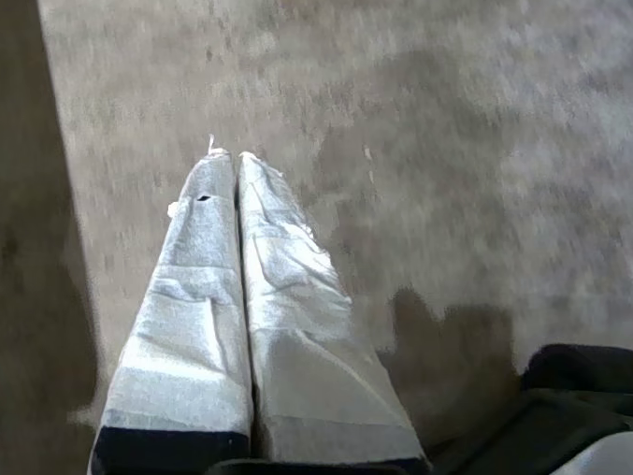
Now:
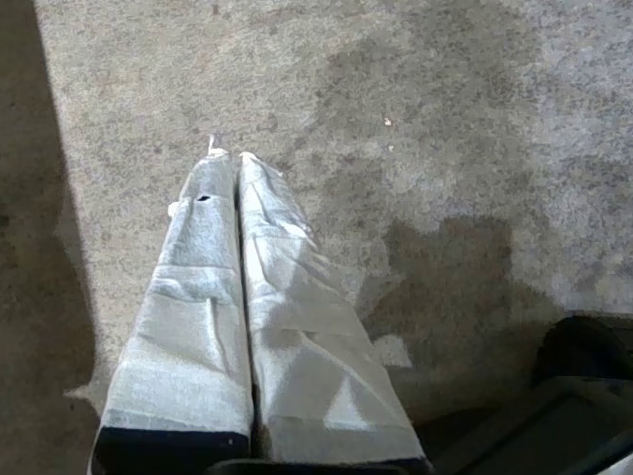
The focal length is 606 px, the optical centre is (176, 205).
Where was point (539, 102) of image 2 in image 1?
[503, 134]
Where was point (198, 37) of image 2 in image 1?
[194, 80]
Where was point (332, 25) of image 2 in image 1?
[313, 68]
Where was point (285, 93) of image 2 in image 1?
[273, 129]
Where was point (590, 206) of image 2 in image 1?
[557, 228]
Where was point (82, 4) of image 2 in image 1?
[89, 51]
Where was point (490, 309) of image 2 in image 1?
[472, 327]
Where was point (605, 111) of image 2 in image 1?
[563, 141]
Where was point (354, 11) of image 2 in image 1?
[333, 55]
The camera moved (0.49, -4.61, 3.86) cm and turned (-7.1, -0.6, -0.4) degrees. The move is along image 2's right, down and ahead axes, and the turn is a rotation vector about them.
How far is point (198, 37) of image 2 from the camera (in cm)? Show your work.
Same point in image 1: (194, 80)
Lens distortion: small
With the camera's turn undone = (194, 80) rotated by (7.1, 0.6, 0.4) degrees = (202, -1)
Shift in y = -1 − 37 = -38 px
Pixels from centre = -1 − 205 = -206 px
Depth = (focal length × move down − pixels from centre × move ahead) / shift = (606 × (-4.61) − (-206) × 3.86) / (-38) = (-2793.66 − (-795.16)) / (-38) = -1998.5 / (-38) = 52.6 cm
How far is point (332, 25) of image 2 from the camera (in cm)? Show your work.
Same point in image 1: (313, 68)
Lens distortion: small
With the camera's turn undone = (313, 68) rotated by (7.1, 0.6, 0.4) degrees = (326, -13)
Shift in y = -13 − 25 = -38 px
Pixels from centre = -13 − 205 = -218 px
Depth = (focal length × move down − pixels from centre × move ahead) / shift = (606 × (-4.61) − (-218) × 3.86) / (-38) = (-2793.66 − (-841.48)) / (-38) = -1952.18 / (-38) = 51.4 cm
